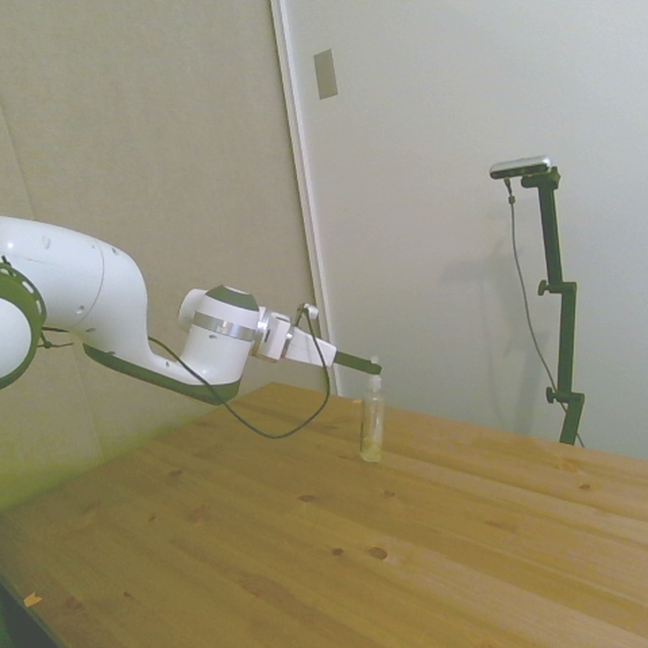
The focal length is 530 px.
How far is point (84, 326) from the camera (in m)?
0.592
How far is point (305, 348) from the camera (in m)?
0.831
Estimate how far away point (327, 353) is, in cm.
83.4
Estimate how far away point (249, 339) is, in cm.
80.1
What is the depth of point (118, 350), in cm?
63.5
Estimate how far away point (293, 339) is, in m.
0.836
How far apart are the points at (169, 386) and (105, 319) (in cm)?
15.7
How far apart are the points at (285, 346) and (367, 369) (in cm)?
17.1
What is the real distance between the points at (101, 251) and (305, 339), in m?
0.337
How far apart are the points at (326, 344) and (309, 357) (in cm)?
3.2
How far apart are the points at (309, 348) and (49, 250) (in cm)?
39.8
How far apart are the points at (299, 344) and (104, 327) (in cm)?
30.4
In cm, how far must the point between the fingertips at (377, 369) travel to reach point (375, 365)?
1.3
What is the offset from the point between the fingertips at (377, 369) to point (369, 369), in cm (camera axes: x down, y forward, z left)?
-0.1, -1.3, 1.5
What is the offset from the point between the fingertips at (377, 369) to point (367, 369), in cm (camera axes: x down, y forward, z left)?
-0.1, -1.4, 1.7
